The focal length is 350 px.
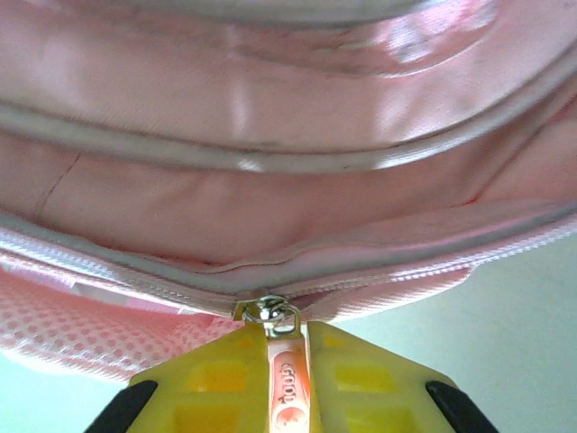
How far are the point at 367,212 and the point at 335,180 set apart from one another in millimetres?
17

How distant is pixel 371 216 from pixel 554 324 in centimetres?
9.0

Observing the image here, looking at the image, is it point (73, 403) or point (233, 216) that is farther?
point (73, 403)

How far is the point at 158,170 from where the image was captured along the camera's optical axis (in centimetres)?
12.3

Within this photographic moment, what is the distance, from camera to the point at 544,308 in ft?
0.471

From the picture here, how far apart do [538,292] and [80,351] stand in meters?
0.168

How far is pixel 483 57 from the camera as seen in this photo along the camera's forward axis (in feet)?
0.412

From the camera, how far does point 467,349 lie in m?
0.147

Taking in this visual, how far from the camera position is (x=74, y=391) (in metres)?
0.166

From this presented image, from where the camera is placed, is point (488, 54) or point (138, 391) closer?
point (138, 391)

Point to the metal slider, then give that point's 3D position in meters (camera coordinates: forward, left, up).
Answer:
[268,312], at (0.090, 0.004, -0.025)

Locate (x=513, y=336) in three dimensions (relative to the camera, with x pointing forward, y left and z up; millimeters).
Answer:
(145, -95, -51)

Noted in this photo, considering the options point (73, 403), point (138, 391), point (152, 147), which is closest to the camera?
point (138, 391)

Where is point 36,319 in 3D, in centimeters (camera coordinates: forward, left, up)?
(9.9, 7.0, -3.0)

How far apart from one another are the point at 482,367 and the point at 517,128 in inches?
3.84

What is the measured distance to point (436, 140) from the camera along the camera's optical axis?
0.417 ft

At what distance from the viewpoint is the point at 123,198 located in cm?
12.2

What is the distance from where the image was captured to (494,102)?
126 millimetres
